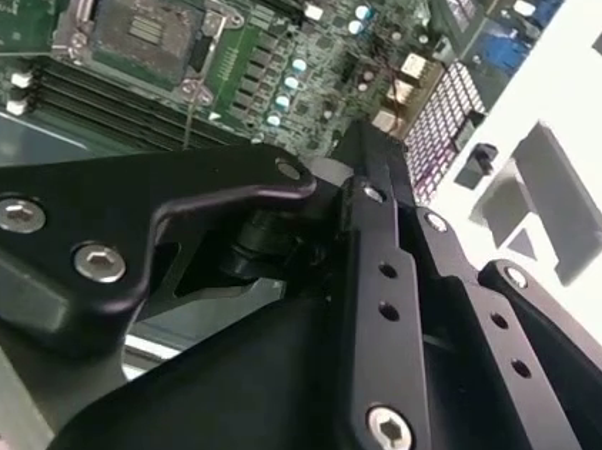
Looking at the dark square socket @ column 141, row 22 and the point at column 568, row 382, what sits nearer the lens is the point at column 568, row 382.
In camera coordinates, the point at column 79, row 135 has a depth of 38 cm.
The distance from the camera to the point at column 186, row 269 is 10 cm.
